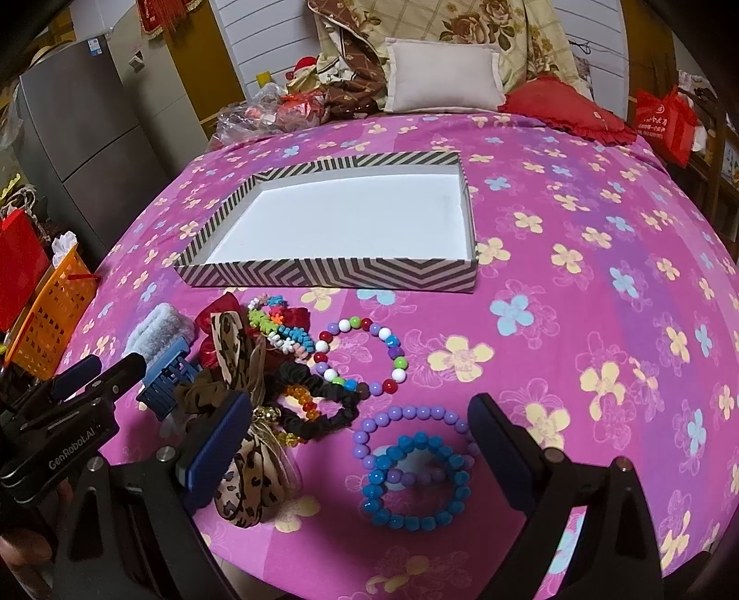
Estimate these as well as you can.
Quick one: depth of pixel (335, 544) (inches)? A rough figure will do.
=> The depth of pixel (335, 544) is 5 inches.
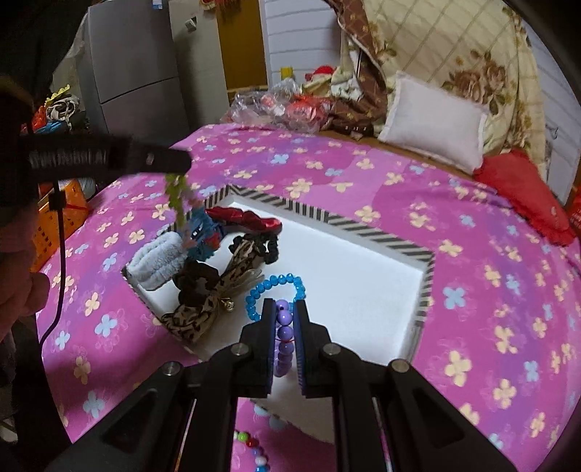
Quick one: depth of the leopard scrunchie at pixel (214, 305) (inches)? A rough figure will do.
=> The depth of the leopard scrunchie at pixel (214, 305) is 9 inches.
